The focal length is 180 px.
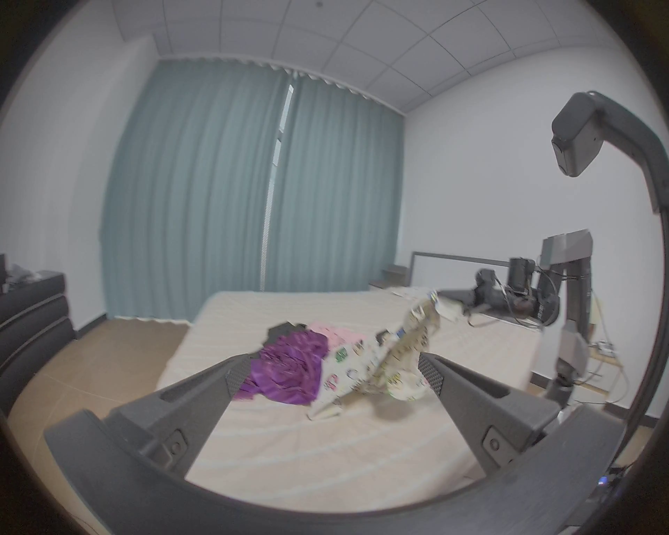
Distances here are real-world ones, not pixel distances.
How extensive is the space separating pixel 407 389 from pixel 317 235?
1619 millimetres

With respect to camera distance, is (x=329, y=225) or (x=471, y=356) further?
(x=329, y=225)

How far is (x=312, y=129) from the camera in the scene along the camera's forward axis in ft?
5.245

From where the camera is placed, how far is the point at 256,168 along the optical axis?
1446 millimetres

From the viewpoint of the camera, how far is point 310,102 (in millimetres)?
1534

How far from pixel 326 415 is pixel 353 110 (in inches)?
105.02

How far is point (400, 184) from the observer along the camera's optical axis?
7.096 ft

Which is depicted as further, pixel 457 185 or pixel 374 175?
pixel 374 175

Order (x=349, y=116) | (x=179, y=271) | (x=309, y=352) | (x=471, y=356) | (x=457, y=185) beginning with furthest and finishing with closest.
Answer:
1. (x=349, y=116)
2. (x=457, y=185)
3. (x=179, y=271)
4. (x=471, y=356)
5. (x=309, y=352)

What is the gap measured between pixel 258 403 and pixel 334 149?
6.952ft

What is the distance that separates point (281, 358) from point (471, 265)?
1668 millimetres

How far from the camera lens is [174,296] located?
4.244ft

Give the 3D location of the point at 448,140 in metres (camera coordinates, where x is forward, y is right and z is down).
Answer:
(1.503, 1.267, -1.392)

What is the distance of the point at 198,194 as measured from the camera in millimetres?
1276

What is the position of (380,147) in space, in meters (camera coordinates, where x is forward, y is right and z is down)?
(1.961, 0.599, -1.510)

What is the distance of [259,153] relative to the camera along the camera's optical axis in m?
1.431

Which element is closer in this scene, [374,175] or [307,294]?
[307,294]

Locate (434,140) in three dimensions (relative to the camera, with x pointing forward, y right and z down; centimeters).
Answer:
(166.9, 119.7, -149.5)

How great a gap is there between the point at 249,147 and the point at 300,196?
67.8 cm

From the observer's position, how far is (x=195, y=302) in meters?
1.382

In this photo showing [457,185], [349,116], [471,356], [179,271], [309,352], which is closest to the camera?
[309,352]

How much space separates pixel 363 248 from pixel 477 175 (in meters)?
1.418

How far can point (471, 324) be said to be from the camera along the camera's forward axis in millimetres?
968
